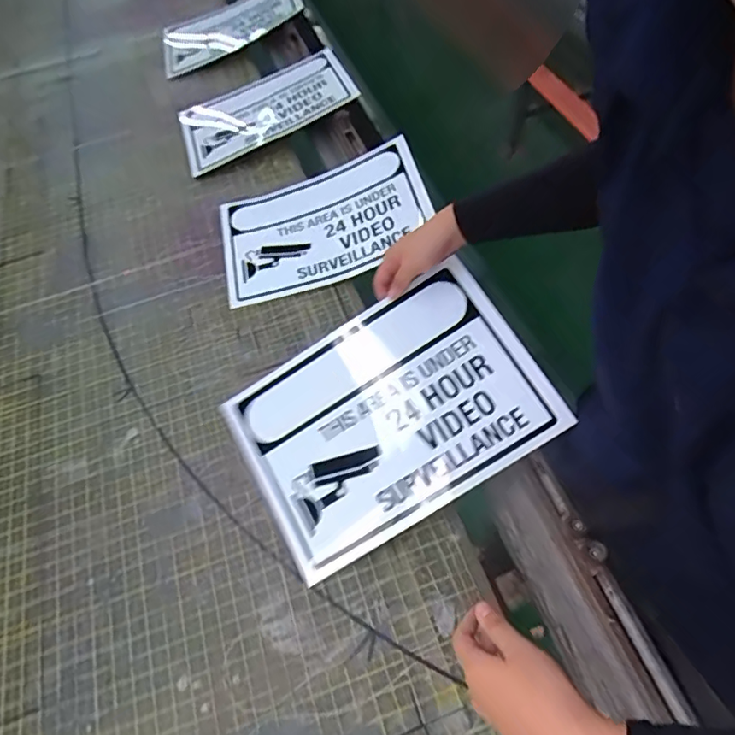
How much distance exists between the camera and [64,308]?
2.883 ft

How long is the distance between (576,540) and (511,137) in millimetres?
1720

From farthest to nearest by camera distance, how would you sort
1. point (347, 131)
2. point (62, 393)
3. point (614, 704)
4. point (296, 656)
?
point (347, 131)
point (62, 393)
point (296, 656)
point (614, 704)

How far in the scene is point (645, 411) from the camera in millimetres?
305

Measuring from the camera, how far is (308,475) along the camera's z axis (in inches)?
25.68

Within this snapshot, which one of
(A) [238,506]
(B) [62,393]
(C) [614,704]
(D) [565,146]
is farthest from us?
(D) [565,146]

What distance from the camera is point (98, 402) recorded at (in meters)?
0.771

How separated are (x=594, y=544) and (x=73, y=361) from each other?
759mm

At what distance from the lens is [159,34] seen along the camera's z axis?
1192 millimetres

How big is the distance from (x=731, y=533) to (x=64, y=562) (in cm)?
68.8

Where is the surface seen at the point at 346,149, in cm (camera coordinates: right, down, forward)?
(-3.8, -40.1, 98.0)

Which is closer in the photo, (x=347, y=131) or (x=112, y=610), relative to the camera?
(x=112, y=610)

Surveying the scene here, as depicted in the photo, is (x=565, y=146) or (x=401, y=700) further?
(x=565, y=146)

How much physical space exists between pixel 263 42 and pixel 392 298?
0.799 m

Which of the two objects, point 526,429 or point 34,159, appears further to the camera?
point 34,159

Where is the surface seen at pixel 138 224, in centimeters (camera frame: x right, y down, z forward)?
(-41.0, -25.6, 95.5)

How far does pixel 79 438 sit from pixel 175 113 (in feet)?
2.421

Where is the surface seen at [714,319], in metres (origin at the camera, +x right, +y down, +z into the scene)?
(0.135, -0.019, 0.208)

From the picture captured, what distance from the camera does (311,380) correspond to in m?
0.672

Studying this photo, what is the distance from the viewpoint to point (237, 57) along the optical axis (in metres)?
1.133

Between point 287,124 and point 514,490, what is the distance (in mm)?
788

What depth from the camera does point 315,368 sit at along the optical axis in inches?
26.55

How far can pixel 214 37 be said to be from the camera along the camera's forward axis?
1166 millimetres
